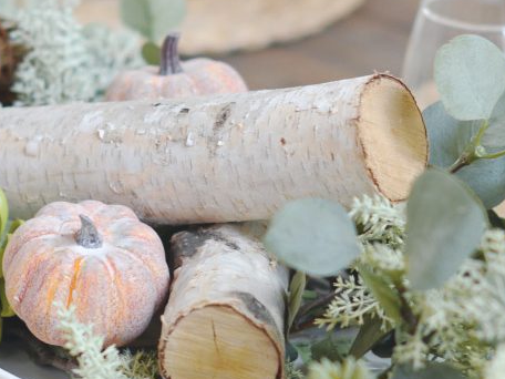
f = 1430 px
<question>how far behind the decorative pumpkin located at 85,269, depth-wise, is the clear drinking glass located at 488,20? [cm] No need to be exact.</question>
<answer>26 cm</answer>
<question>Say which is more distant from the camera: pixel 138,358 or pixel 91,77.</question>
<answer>pixel 91,77</answer>
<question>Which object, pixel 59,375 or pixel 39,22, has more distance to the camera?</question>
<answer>pixel 39,22</answer>
